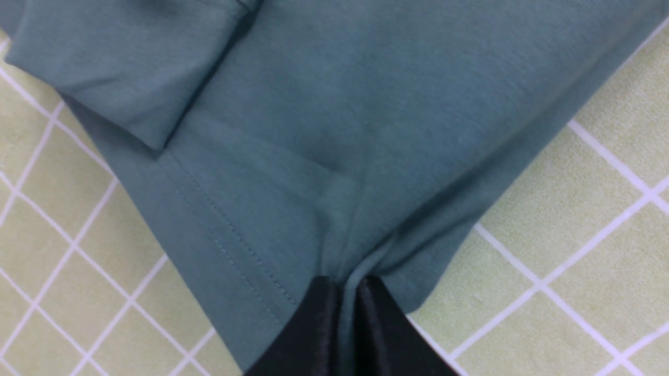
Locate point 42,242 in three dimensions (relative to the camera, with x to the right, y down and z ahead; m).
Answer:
(-0.146, 0.024, 0.236)

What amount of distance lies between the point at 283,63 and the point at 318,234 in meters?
0.065

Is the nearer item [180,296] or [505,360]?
[505,360]

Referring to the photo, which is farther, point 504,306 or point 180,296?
point 180,296

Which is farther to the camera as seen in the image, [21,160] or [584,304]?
[21,160]

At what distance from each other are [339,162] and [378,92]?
0.029 m

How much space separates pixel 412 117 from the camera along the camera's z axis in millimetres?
156

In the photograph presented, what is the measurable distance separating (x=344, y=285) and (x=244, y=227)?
0.085m

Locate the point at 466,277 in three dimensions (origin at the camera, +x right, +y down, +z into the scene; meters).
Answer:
(0.050, 0.032, 0.182)

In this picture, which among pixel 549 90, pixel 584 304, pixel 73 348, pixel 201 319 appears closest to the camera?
pixel 549 90

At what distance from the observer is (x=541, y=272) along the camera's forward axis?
0.174 m

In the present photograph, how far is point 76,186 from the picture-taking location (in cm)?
22.2

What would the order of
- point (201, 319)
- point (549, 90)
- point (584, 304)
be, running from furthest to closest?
point (201, 319) → point (584, 304) → point (549, 90)

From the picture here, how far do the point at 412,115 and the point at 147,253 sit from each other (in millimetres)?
140

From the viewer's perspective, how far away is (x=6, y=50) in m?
0.214

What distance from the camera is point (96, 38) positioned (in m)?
0.186

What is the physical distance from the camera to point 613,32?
0.139 metres

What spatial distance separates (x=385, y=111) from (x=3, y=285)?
0.741 ft

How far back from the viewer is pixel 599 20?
0.451ft

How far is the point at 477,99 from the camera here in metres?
0.146

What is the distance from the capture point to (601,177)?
16.1 centimetres

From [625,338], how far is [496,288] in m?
0.048

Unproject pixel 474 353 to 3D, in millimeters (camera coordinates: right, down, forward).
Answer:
(55, 63, 187)
